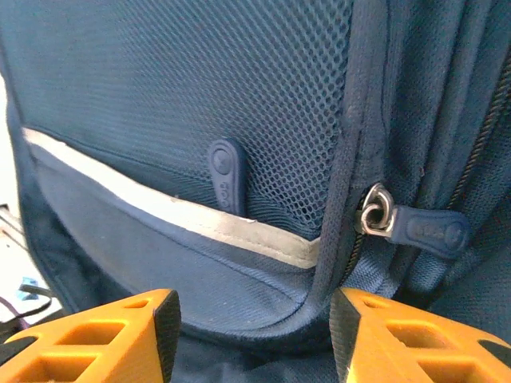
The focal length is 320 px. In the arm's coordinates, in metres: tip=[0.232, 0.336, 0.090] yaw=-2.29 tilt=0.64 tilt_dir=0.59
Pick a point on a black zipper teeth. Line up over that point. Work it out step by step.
Black zipper teeth: at (501, 97)
Spot straight below the gripper: (280, 281)
Gap right in the picture: about 0.047 m
Gap up in the picture: about 0.059 m
Picture right, in the arm's axes = (cos(yaw), sin(yaw)) = (cos(-2.29), sin(-2.29)) = (-0.659, -0.752)
Picture up, in the arm's axes = (-sin(yaw), cos(yaw)) = (0.752, -0.659)
Move = gap right * picture right + gap up * picture up = 0.047 * (-0.659, -0.752) + 0.059 * (0.752, -0.659) = (0.013, -0.074) m
Goal = tip + move = (0.232, 0.336) + (0.013, -0.074) = (0.245, 0.262) m
Length of the move = sqrt(0.013^2 + (-0.074)^2) = 0.075 m
Already lined up (within 0.02 m)? 0.075 >= 0.02, so no
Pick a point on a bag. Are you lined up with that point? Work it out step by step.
Bag: at (341, 99)
Spot straight below the gripper: (280, 281)
Gap right in the picture: about 0.017 m
Gap up in the picture: about 0.058 m
Picture right, in the arm's axes = (cos(yaw), sin(yaw)) = (cos(-2.29), sin(-2.29)) = (-0.659, -0.752)
Picture up, in the arm's axes = (-sin(yaw), cos(yaw)) = (0.752, -0.659)
Move = gap right * picture right + gap up * picture up = 0.017 * (-0.659, -0.752) + 0.058 * (0.752, -0.659) = (0.032, -0.051) m
Goal = tip + move = (0.232, 0.336) + (0.032, -0.051) = (0.264, 0.285) m
Length of the move = sqrt(0.032^2 + (-0.051)^2) = 0.060 m
Lined up (within 0.02 m)? 0.060 >= 0.02, so no
